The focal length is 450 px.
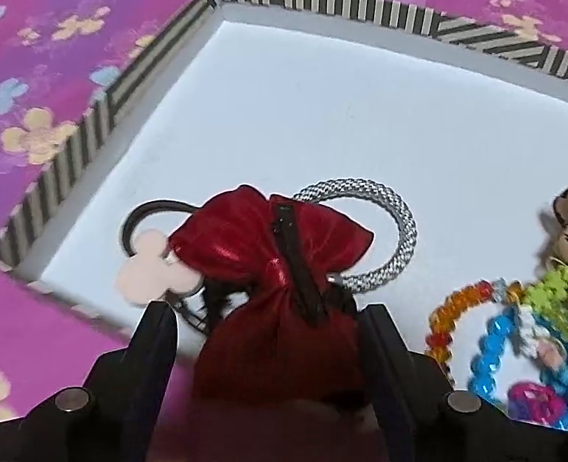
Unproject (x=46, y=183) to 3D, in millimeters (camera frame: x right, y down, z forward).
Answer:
(-103, -20, 177)

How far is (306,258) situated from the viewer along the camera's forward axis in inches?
6.33

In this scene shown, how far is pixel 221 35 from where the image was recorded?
11.08 inches

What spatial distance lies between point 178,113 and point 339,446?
0.187 meters

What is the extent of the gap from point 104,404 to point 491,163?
0.212 metres

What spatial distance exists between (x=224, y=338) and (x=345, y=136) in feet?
0.452

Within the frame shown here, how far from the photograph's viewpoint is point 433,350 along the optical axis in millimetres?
165

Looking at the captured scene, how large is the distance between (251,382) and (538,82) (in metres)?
0.247

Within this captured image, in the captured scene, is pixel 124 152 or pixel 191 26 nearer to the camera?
pixel 124 152

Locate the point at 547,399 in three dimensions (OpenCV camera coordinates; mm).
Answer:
(103, 66, 147)

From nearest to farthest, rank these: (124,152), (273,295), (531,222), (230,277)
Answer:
(273,295) < (230,277) < (531,222) < (124,152)

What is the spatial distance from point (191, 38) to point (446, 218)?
0.602 feet

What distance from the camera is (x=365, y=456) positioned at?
149 mm

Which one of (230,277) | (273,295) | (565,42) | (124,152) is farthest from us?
(565,42)

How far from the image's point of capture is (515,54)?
23.6 centimetres

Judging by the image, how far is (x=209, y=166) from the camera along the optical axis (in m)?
0.220

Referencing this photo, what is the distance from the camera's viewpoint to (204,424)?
0.514 feet

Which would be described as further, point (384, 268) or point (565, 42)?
point (565, 42)

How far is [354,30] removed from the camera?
0.869ft

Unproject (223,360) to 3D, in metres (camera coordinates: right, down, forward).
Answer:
(-0.017, 0.036, 0.123)

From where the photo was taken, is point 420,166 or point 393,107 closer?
point 420,166

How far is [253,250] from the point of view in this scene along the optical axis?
0.166m

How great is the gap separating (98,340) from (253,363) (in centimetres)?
8.5
